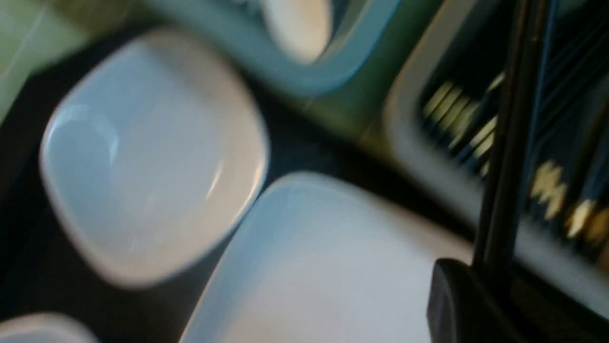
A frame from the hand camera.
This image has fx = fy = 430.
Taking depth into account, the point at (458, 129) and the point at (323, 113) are 9 centimeters apart.
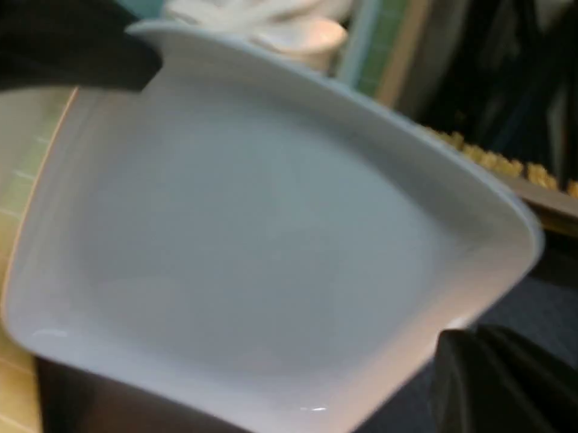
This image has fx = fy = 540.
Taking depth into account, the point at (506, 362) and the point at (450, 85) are 43 centimeters apart.
